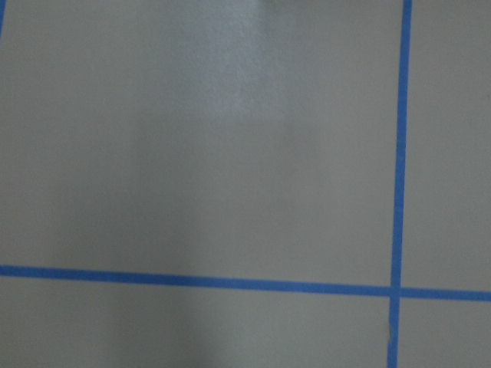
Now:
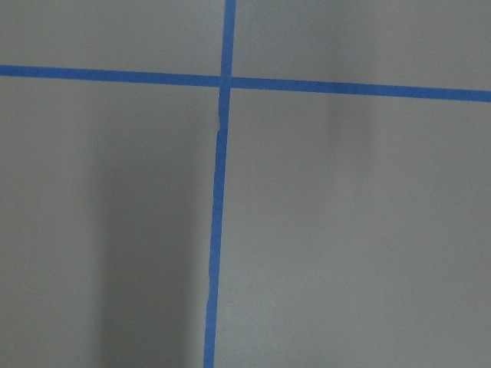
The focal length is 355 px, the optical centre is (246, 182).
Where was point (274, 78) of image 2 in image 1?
[439, 287]
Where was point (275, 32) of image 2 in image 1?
[439, 244]
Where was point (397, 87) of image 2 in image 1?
out of view
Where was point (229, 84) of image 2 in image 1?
[398, 294]
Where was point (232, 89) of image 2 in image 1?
[401, 298]
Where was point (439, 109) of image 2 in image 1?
out of view
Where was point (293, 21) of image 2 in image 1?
[455, 234]
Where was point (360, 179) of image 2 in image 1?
out of view
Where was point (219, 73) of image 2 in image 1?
[389, 284]
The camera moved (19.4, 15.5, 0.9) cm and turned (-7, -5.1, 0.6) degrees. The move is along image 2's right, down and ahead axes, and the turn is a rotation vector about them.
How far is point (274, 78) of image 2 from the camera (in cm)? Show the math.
Same point in image 1: (439, 287)
Lens distortion: small
Corrected for the turn = (439, 287) rotated by (7, 5.1, -0.6) degrees = (477, 243)
Shift in x = 477 - 274 = 203 px
Pixels from centre = 477 - 246 = 231 px
Depth = (focal length * move right - pixels from centre * move ahead) / shift = (355 * 19.4 - 231 * 0.9) / 203 = (6887 - 207.9) / 203 = 6679.1 / 203 = 32.9 cm
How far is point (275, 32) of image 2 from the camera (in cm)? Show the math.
Same point in image 1: (439, 244)
Lens distortion: small
Corrected for the turn = (439, 244) rotated by (7, 5.1, -0.6) degrees = (480, 200)
Shift in x = 480 - 275 = 205 px
Pixels from centre = 480 - 246 = 234 px
Depth = (focal length * move right - pixels from centre * move ahead) / shift = (355 * 19.4 - 234 * 0.9) / 205 = (6887 - 210.6) / 205 = 6676.4 / 205 = 32.6 cm
